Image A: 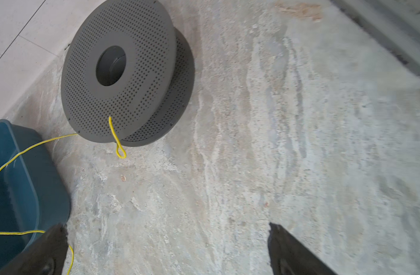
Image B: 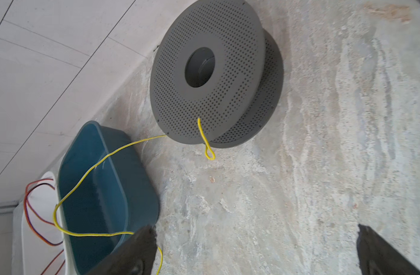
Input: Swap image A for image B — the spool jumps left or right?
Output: Right.
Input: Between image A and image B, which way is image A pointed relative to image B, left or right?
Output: Right.
